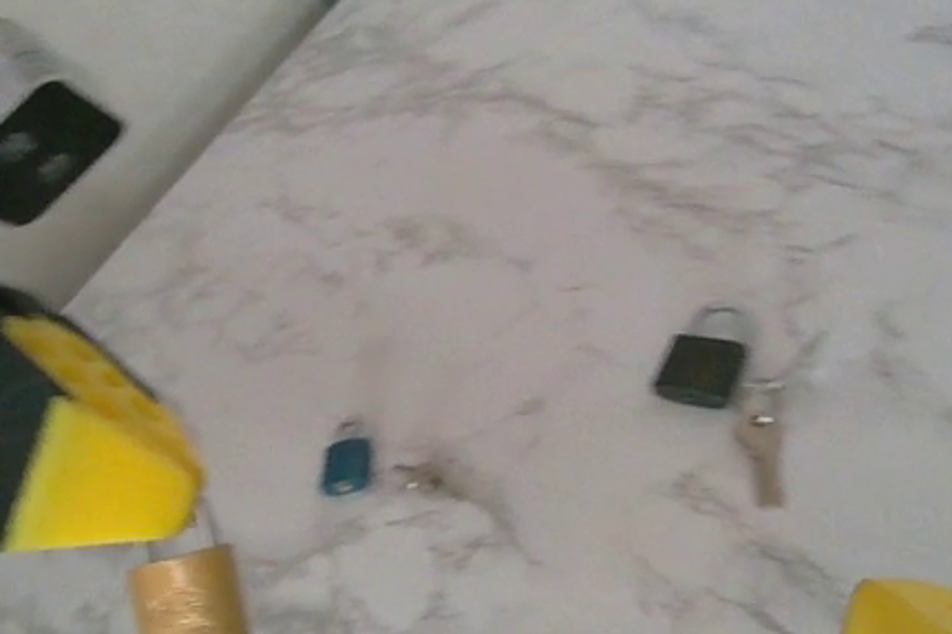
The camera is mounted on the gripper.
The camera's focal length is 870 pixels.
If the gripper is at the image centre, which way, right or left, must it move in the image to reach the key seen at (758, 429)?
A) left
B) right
B)
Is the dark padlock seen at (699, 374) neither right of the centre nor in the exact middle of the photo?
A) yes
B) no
B)
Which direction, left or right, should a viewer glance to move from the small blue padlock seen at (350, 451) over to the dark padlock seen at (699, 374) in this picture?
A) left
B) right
B)
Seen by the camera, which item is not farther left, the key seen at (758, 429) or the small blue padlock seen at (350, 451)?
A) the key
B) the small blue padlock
A)
